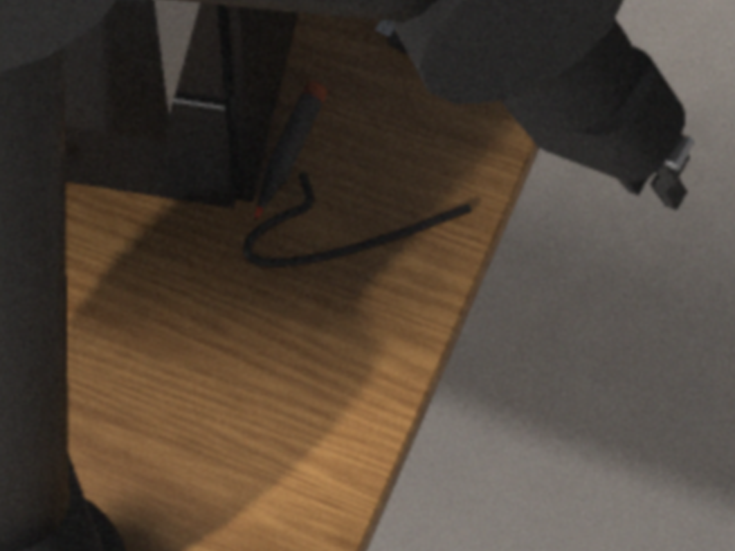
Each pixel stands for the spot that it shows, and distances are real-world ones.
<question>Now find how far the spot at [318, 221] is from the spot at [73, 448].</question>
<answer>Approx. 0.21 metres.</answer>
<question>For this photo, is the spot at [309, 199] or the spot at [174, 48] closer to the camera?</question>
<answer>The spot at [174, 48].</answer>
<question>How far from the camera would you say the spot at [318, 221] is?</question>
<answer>Approx. 1.26 metres.</answer>
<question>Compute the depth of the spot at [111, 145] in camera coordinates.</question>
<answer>Approx. 1.21 metres.</answer>
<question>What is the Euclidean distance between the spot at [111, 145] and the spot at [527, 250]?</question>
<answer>Approx. 0.92 metres.</answer>
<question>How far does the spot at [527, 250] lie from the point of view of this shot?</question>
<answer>Approx. 2.07 metres.</answer>
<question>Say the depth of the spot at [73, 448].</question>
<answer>Approx. 1.18 metres.</answer>
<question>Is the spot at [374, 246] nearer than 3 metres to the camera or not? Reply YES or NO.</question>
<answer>YES.</answer>
